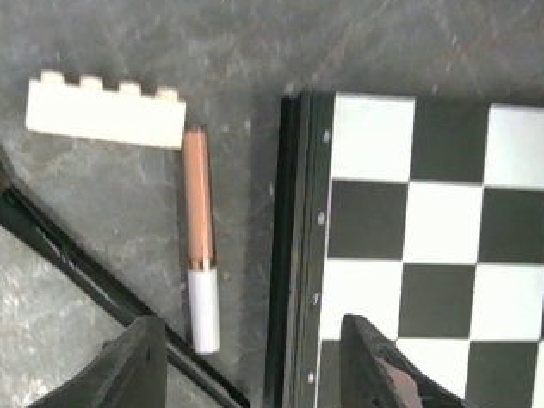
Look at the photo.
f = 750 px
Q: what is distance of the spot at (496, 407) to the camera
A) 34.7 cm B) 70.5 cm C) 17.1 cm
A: A
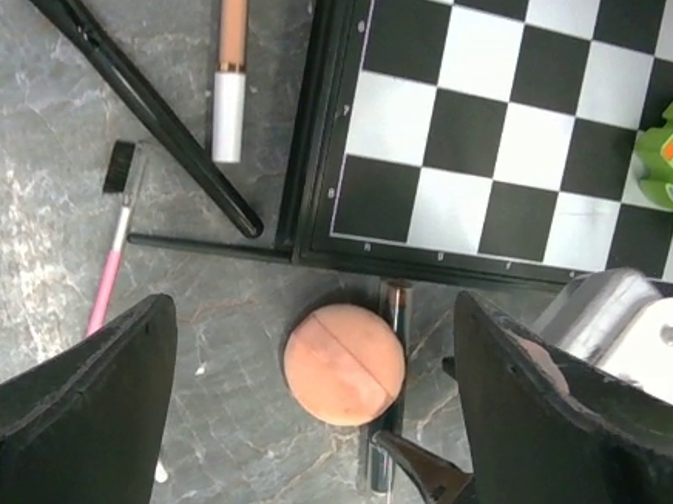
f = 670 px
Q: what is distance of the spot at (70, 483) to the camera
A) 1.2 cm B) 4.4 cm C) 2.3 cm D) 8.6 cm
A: D
